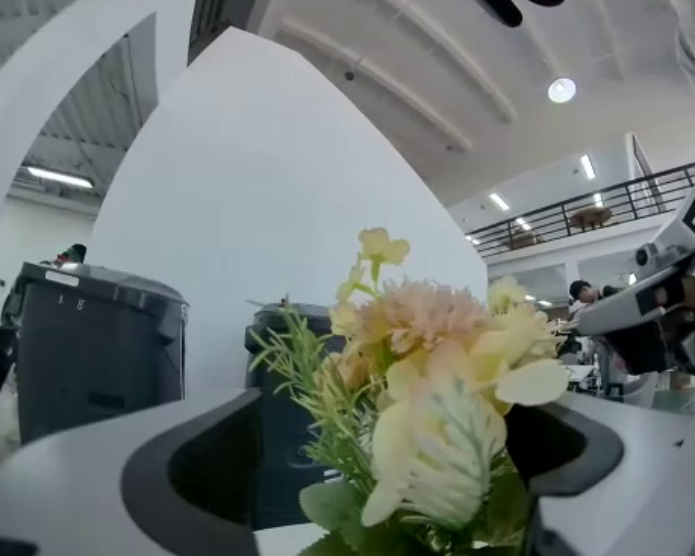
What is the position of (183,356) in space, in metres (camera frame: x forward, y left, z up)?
(0.864, 0.696, -0.323)

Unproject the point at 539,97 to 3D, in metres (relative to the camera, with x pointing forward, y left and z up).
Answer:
(3.535, -4.515, 4.572)

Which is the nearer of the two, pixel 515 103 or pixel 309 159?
pixel 309 159

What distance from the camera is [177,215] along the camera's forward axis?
130.2cm

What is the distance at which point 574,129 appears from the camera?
323.4 centimetres

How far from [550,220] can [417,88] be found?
4.508 meters

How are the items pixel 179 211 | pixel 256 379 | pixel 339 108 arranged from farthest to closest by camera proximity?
pixel 339 108
pixel 179 211
pixel 256 379

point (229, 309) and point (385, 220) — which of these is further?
point (385, 220)

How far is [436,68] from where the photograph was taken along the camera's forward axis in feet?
12.523

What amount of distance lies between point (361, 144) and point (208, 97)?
56.82 inches

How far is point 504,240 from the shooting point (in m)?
4.903

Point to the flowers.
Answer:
(427, 387)

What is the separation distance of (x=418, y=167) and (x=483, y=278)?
5299 millimetres

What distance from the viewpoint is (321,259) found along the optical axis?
1749 millimetres

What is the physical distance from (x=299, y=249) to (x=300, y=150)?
860 millimetres

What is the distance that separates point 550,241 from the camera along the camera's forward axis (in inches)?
141.48

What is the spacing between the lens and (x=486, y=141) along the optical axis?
5224 mm

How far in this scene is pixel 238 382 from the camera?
1319 mm
